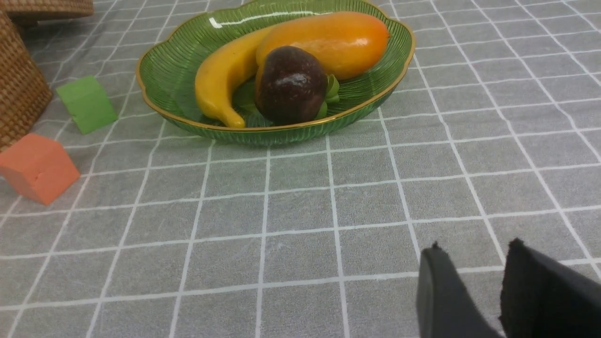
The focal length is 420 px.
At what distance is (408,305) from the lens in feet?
0.775

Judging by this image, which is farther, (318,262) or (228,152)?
(228,152)

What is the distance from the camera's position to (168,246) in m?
0.282

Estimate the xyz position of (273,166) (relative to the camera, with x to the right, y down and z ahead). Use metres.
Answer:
(-0.028, -0.008, 0.332)

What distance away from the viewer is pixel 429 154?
0.325 meters

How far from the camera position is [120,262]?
27.6 cm

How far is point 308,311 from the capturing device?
23.9cm

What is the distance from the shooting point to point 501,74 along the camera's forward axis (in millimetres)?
394

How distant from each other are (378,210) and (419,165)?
0.054 m

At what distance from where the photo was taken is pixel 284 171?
0.327 metres

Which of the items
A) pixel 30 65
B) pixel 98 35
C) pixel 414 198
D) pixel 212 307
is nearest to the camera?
pixel 212 307

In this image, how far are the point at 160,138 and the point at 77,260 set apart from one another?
0.419 feet

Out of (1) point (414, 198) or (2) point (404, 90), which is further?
(2) point (404, 90)

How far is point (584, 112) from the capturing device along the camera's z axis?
1.127 feet

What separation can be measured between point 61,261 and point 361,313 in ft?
0.651

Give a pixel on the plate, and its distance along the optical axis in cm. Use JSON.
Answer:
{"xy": [173, 75], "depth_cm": 41.9}

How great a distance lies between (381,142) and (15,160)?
27.1 cm

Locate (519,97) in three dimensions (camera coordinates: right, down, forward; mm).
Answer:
(179, -68, 366)
